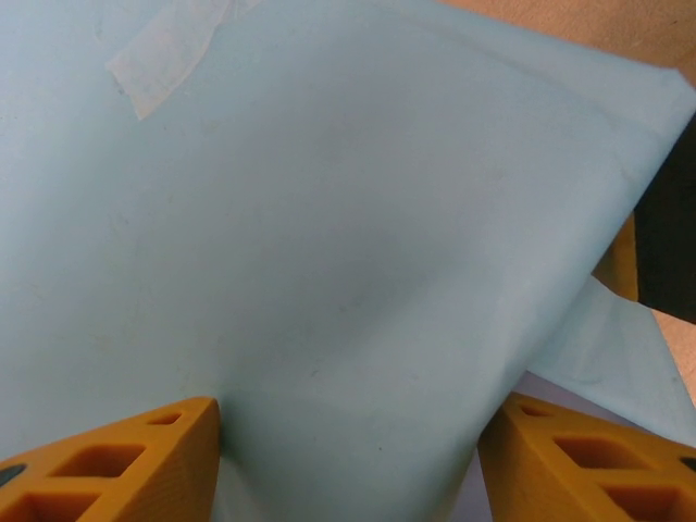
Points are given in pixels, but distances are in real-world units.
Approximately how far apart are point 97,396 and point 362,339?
0.231 feet

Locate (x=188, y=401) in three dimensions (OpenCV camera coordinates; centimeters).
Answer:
(-3.2, 3.0, 8.7)

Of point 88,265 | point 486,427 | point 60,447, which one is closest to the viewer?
point 60,447

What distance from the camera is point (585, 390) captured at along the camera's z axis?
11.9 cm

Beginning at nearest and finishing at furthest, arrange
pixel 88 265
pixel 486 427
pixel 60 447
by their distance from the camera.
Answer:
pixel 60 447, pixel 486 427, pixel 88 265

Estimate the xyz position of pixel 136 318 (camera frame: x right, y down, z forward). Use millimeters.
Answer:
(-50, 14, 102)

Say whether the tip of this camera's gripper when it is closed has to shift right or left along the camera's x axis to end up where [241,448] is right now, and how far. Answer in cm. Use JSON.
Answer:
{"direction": "left", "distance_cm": 2.2}

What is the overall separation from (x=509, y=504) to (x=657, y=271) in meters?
0.06

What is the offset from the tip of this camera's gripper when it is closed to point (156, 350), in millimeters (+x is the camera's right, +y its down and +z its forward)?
(-45, -13, 5)

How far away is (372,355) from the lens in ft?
0.27

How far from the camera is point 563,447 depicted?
7.0 cm

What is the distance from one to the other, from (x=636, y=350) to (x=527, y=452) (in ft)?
0.24

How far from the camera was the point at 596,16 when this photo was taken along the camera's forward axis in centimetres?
12.7

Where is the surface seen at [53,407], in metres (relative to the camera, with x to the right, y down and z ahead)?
(-0.074, 0.038, 0.107)

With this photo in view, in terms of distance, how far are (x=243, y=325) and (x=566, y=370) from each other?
91mm

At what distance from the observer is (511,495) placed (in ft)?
0.25

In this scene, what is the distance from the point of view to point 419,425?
0.08 m

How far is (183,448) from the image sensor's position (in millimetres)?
73

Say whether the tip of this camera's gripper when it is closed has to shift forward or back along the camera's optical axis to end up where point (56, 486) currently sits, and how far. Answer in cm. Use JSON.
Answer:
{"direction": "back", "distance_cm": 3.5}

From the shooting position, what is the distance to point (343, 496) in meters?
0.08

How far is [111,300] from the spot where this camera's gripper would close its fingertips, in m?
0.07

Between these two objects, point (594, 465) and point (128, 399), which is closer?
point (594, 465)

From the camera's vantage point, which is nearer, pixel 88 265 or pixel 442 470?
pixel 442 470

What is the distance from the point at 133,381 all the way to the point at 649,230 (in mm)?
119

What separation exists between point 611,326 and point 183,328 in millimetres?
116

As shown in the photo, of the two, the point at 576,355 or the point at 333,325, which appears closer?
the point at 333,325

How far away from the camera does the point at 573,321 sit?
0.12 metres
